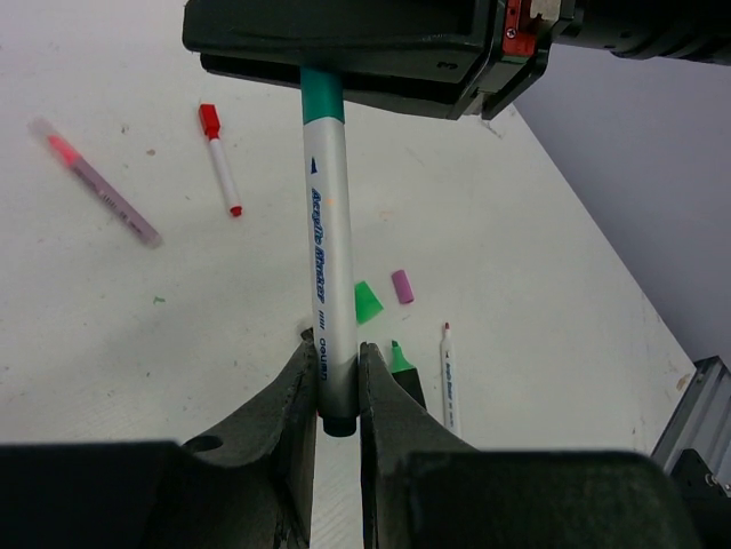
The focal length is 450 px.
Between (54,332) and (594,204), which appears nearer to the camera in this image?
(54,332)

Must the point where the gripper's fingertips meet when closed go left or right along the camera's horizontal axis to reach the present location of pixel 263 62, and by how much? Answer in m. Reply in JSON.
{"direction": "left", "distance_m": 0.024}

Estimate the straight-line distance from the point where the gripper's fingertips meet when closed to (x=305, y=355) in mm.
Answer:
21

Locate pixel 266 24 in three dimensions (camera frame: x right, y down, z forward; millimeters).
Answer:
(-28, -67, 117)

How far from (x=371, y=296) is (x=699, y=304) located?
1.771ft

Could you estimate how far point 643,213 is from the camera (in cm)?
64.9

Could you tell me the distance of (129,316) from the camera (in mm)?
296

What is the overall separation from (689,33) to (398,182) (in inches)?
14.07

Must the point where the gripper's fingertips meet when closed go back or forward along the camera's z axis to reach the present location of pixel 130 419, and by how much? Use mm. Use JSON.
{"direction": "forward", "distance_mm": 125}

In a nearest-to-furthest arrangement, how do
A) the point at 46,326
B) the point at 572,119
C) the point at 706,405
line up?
the point at 46,326 → the point at 706,405 → the point at 572,119

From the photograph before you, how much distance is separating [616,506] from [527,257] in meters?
0.53

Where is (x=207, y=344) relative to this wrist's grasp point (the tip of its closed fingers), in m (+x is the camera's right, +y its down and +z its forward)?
(-0.109, 0.022, 0.165)

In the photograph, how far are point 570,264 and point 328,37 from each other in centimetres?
53.1

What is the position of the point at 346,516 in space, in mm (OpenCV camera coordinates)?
(-18, 168, 313)

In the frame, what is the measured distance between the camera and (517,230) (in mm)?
546

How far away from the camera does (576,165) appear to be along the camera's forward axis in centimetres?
69.2

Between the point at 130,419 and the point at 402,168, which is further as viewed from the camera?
the point at 402,168

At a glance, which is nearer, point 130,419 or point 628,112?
point 130,419

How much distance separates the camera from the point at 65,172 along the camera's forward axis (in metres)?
0.31

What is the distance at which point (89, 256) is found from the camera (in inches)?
11.75

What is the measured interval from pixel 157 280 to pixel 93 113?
14.5 centimetres

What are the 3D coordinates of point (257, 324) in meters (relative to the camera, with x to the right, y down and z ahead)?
(-0.087, 0.035, 0.337)

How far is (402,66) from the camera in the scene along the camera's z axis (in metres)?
0.12

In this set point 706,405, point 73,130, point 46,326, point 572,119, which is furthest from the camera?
point 572,119

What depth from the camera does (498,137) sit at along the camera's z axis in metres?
0.61

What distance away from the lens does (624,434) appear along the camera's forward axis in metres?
0.49

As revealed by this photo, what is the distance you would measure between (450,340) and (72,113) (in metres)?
0.36
